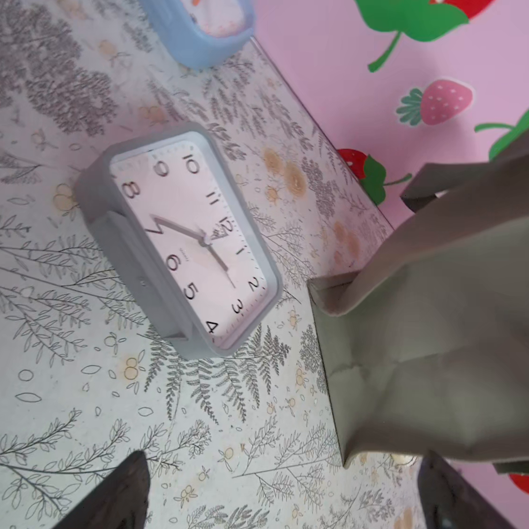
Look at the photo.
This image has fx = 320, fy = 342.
[INFO] the bag located at (488, 354) lateral position vs fingertips: Right: 187 mm
[INFO] the bag located at (488, 354) along-axis offset from the fingertips: 172 mm
[INFO] horizontal and vertical gripper correction for the alarm clock located at (158, 197): Left: 89 mm and up: 39 mm
[INFO] tool tip to the alarm clock located at (158, 197) along axis: 158 mm
